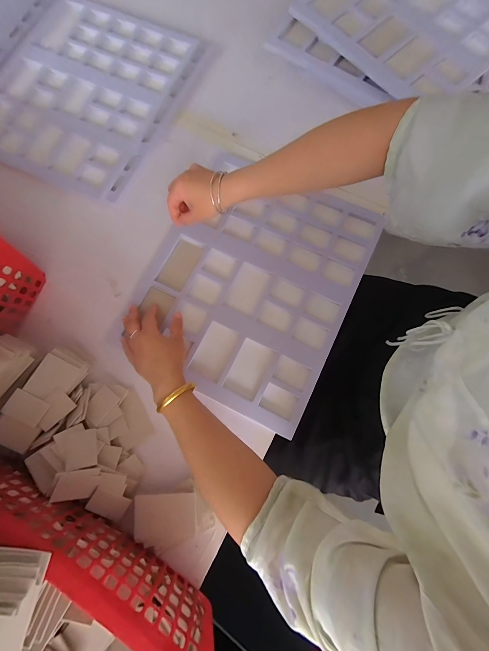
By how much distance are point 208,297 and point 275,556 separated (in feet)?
1.175

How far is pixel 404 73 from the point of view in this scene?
1.523 feet

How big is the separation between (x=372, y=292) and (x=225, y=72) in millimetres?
552

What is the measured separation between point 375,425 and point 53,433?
496mm

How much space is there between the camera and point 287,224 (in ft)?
1.658

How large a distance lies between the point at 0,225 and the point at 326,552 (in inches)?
27.11

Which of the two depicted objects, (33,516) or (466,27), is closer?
(33,516)

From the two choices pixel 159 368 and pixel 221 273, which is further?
pixel 221 273

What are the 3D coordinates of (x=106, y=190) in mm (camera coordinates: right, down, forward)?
(-268, -262, 521)

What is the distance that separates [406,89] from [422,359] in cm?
47.7

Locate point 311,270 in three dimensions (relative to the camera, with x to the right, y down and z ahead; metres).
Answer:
(0.122, -0.100, 0.490)

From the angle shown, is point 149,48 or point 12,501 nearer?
point 12,501

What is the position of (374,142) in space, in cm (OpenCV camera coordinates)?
(14.4, -20.3, 29.7)

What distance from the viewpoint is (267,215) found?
0.500 meters

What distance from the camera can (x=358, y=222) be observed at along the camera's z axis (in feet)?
1.630

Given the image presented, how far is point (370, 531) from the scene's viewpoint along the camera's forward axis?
0.821ft

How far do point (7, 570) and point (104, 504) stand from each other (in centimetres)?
17.2

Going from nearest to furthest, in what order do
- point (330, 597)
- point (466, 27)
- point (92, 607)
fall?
point (330, 597) < point (92, 607) < point (466, 27)

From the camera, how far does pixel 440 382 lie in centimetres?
26.8

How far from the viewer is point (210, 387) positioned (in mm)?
435

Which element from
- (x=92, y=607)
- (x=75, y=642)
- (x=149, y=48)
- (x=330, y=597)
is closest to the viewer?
(x=330, y=597)

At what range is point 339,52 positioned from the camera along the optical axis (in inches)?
19.46

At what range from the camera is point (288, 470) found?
1.452ft
